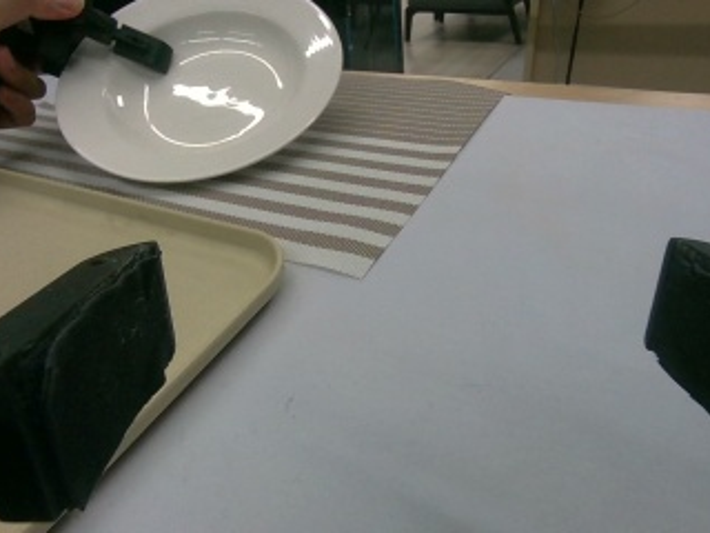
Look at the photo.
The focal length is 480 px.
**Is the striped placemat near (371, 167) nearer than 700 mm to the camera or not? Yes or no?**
yes

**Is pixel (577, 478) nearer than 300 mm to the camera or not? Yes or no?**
yes

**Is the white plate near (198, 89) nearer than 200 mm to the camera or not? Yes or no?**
no

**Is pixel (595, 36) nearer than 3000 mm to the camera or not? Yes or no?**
yes

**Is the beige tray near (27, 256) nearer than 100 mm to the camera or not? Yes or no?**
no

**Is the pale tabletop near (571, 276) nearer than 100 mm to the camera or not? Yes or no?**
no

